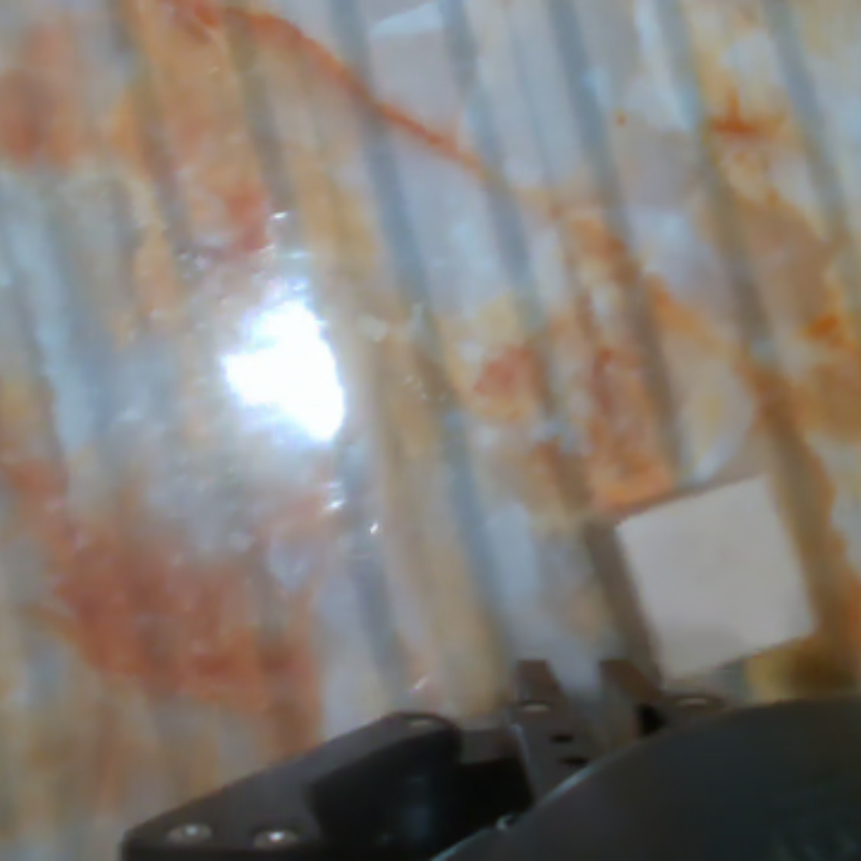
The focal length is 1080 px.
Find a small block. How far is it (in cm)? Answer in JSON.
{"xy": [713, 570], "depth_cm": 38.5}
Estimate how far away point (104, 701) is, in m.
0.435
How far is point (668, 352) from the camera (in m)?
0.454
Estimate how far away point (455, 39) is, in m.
0.461
